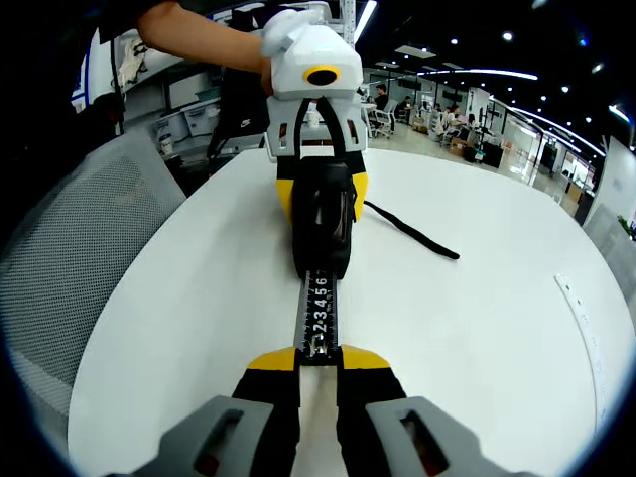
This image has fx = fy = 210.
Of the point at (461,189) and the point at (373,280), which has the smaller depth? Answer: point at (373,280)
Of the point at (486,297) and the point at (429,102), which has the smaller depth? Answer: point at (486,297)
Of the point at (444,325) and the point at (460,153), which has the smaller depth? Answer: point at (444,325)
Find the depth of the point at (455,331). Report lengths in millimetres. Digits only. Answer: 135
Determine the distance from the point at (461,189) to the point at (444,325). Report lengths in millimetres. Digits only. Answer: 330
